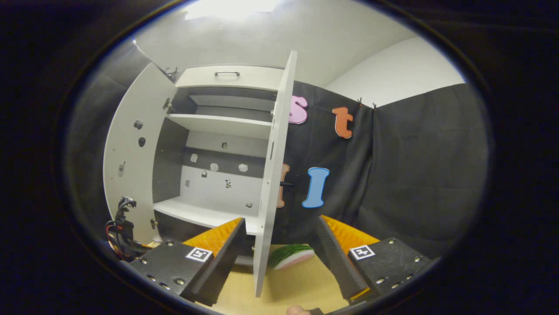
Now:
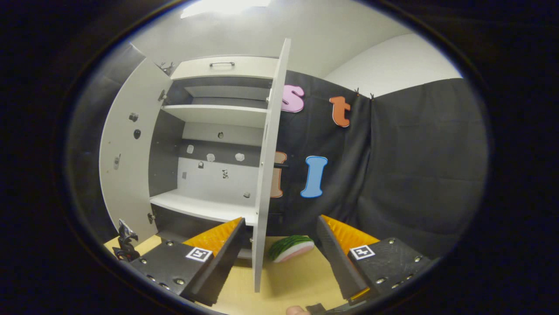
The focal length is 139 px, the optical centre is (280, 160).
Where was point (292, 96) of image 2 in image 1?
[295, 106]
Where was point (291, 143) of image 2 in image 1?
[294, 154]
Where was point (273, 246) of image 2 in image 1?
[273, 254]
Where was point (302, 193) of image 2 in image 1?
[303, 204]
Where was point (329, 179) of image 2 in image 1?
[331, 190]
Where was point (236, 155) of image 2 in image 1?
[240, 166]
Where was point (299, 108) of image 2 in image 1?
[303, 119]
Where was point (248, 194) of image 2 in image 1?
[251, 204]
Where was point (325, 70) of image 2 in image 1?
[327, 79]
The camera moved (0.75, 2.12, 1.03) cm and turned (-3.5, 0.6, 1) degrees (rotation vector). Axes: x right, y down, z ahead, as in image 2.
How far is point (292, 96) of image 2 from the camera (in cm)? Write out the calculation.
In image 1: (295, 106)
Lens distortion: too large to triangulate
Depth by eye: about 75.5 cm
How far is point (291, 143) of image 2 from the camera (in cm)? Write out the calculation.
In image 1: (294, 154)
Lens distortion: small
With the camera's turn undone = (294, 154) rotated by (3.5, -0.6, -1) degrees = (292, 145)
Disparity in y = 145 - 143 = 2 px, too small to triangulate
Depth by eye: about 78.6 cm
